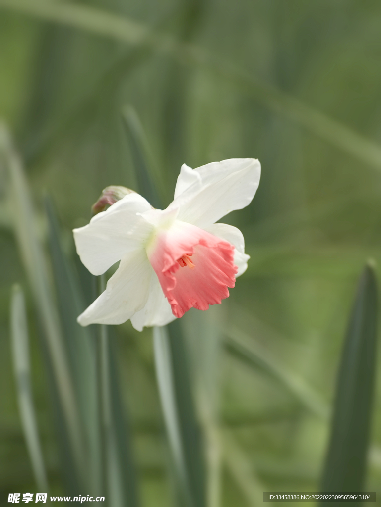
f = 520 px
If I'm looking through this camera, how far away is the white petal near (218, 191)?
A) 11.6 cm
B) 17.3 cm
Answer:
B) 17.3 cm
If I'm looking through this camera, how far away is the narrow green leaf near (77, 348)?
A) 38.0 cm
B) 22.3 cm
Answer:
B) 22.3 cm
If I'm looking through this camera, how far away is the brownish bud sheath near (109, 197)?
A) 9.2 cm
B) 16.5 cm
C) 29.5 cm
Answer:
B) 16.5 cm
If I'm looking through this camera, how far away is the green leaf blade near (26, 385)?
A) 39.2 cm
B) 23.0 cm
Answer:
B) 23.0 cm
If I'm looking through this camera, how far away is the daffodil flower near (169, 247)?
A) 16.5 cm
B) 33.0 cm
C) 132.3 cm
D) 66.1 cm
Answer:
A) 16.5 cm
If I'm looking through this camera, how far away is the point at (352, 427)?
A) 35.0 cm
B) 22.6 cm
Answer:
B) 22.6 cm
